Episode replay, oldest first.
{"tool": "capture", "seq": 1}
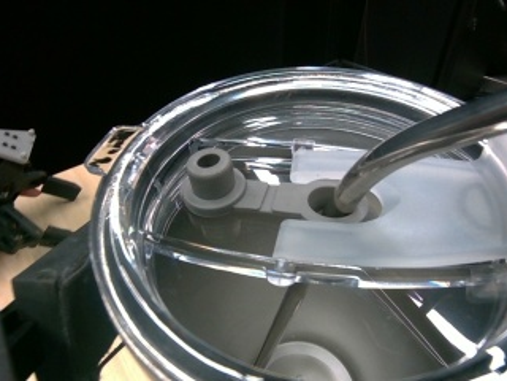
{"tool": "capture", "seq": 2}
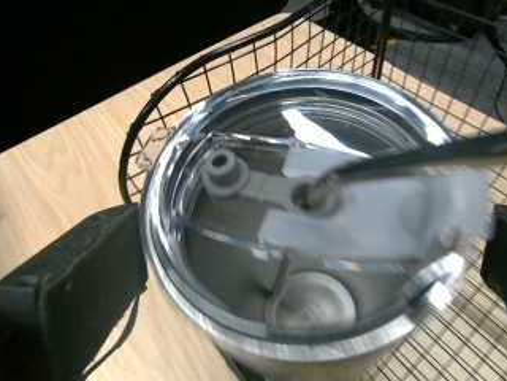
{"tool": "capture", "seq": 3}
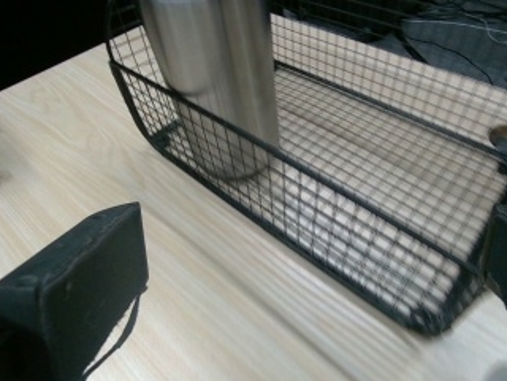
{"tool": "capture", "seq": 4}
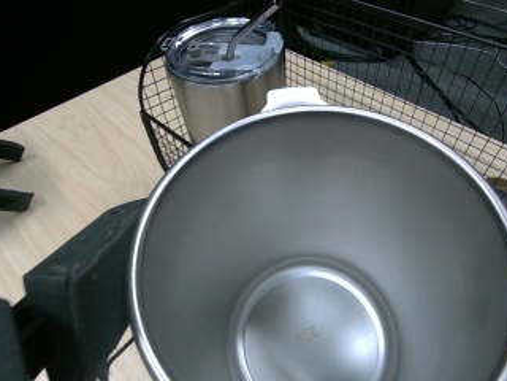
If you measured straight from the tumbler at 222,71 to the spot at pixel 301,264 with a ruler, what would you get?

0.18 m.

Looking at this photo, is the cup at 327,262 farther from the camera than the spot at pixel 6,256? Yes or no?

No.

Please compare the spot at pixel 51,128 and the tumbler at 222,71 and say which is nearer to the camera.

The tumbler at 222,71.

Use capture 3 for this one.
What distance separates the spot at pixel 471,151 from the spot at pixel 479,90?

0.11 m.

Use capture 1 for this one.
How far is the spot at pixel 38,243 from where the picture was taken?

0.38 m.

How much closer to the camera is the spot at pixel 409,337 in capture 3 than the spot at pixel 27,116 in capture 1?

0.75 m.

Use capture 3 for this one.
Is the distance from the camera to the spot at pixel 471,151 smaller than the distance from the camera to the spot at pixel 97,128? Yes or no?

Yes.

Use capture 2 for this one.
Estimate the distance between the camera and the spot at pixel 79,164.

0.36 m.

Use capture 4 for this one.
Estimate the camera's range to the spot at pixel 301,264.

0.10 m.

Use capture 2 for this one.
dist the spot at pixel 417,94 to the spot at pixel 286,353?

0.36 m.

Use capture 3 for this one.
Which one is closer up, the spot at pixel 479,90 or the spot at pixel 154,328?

The spot at pixel 154,328.

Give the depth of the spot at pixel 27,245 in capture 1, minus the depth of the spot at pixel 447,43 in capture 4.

-1.27 m.

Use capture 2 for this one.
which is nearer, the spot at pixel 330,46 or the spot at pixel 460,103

The spot at pixel 460,103.

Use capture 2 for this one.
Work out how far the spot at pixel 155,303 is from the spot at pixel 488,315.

0.23 m.

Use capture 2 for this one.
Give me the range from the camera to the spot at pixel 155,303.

0.26 m.

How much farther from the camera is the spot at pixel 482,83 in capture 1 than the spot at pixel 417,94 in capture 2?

1.37 m.

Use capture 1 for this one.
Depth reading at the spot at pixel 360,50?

1.41 m.

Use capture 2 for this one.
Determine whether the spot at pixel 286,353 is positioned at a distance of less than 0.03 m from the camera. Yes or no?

No.

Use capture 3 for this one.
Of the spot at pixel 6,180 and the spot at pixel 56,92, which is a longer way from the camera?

The spot at pixel 56,92.

